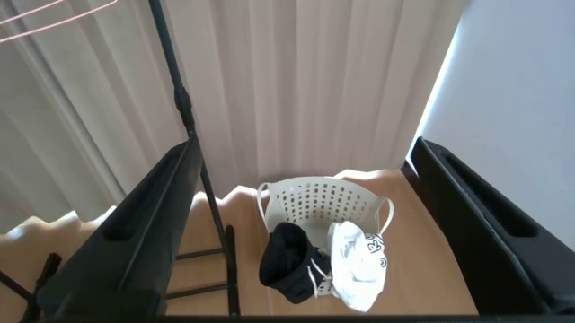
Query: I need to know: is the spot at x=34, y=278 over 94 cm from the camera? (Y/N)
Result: Y
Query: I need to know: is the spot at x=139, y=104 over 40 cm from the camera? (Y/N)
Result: Y
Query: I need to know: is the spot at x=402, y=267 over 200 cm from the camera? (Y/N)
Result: N
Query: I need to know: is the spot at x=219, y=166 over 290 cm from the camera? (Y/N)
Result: N
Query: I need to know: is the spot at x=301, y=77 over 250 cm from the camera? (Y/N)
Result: N
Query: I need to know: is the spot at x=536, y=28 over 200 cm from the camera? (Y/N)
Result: N
